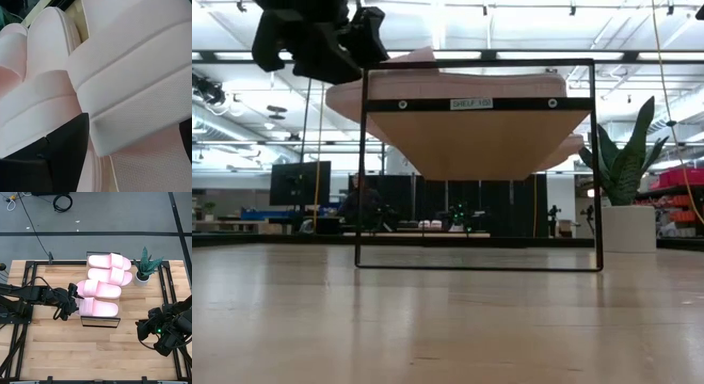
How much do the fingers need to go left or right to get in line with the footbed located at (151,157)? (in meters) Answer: 0.012 m right
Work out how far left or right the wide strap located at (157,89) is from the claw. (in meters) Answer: 0.011 m right
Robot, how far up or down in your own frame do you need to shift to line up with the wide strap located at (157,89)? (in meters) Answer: 0.022 m up
